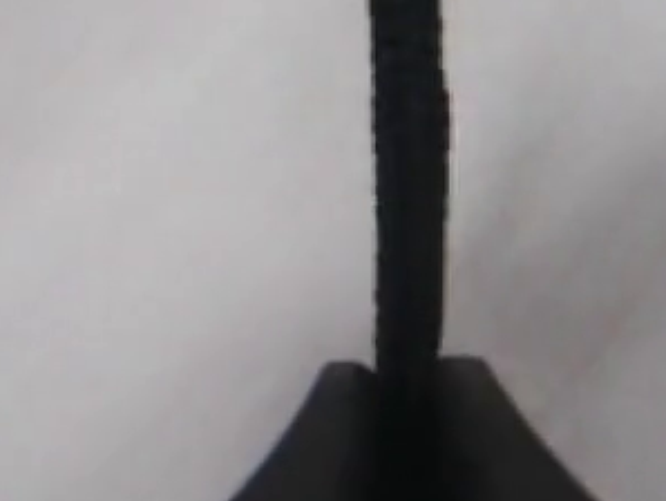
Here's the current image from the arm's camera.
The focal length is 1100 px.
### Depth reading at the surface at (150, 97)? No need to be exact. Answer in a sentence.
The camera sees the surface at (150, 97) at a depth of 159 mm.

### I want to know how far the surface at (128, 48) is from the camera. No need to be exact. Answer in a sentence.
The camera sees the surface at (128, 48) at a depth of 158 mm.

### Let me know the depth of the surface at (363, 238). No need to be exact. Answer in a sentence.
Along the camera's viewing axis, the surface at (363, 238) is 156 mm out.

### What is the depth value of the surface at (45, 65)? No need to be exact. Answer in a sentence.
From the lens, the surface at (45, 65) is about 161 mm away.

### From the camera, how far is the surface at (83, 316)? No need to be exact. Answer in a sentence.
The surface at (83, 316) lies at roughly 166 mm from the camera.

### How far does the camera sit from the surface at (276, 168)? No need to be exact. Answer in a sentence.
The z-distance from the camera to the surface at (276, 168) is 157 mm.

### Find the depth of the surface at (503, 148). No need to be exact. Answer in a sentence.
Relative to the camera, the surface at (503, 148) sits at a depth of 151 mm.

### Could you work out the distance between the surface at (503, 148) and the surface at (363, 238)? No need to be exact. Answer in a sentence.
Taking depth into account, the surface at (503, 148) and the surface at (363, 238) are 24 mm apart.

